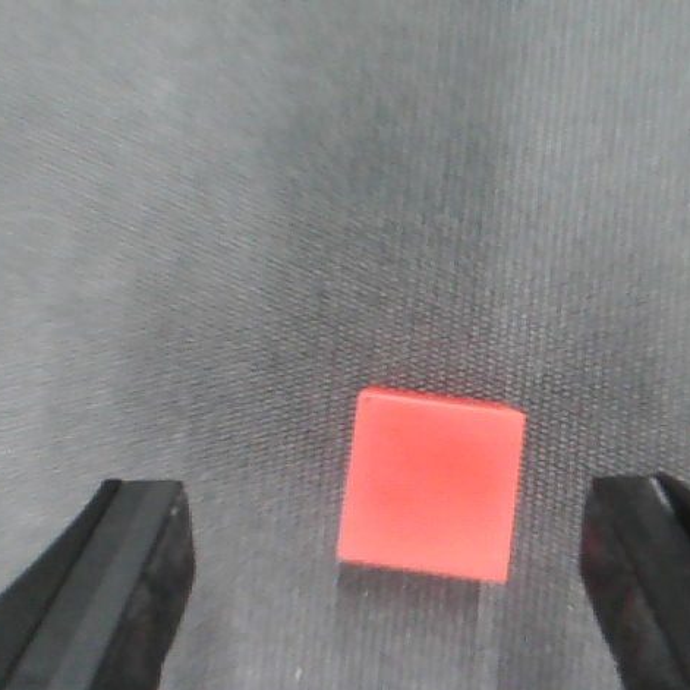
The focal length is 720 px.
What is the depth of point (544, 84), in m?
0.178
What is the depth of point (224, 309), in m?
0.176
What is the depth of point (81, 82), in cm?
18.0
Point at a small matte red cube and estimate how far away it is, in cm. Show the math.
Position in the image: (432, 475)
Edge pixels: (421, 570), (444, 397)
Apparent size = √((444 - 421)² + (570 - 397)²) = 175 px
Physical size ≈ 3.4 cm
Distance = focal length · physical size / apparent size = 720 · 3.4 / 175 = 14.0 cm
